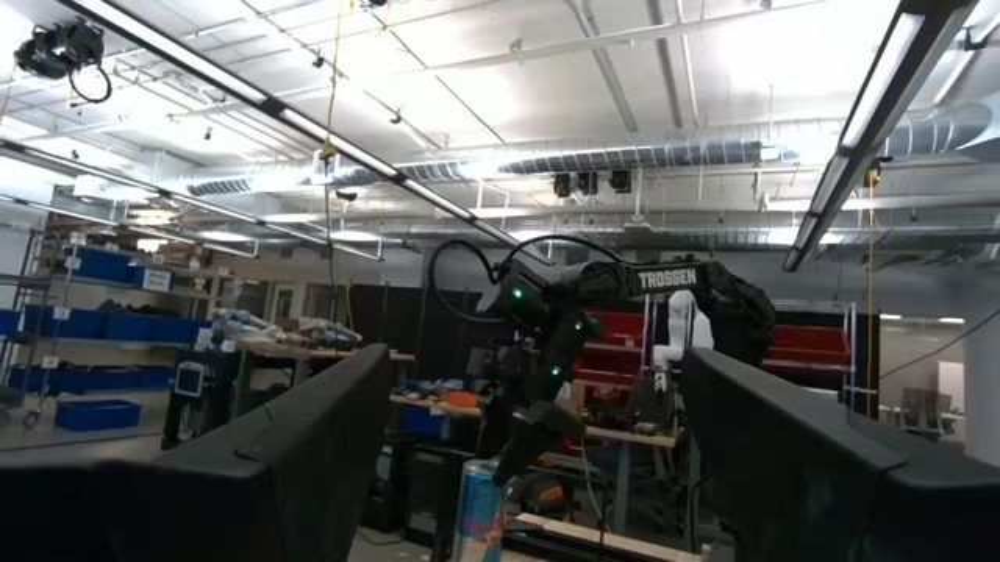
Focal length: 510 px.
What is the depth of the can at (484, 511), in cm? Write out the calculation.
True size ≈ 5.0 cm
Edge pixels: (458, 509), (505, 513)
Size in the image = sqrt((505 - 458)^2 + (513 - 509)^2) = 47 px
Depth = focal length * true size / size in the image = 510 * 5.0 / 47 = 54.3 cm
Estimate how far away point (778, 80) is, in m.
3.06
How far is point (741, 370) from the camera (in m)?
0.09
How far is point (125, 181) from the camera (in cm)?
479.6
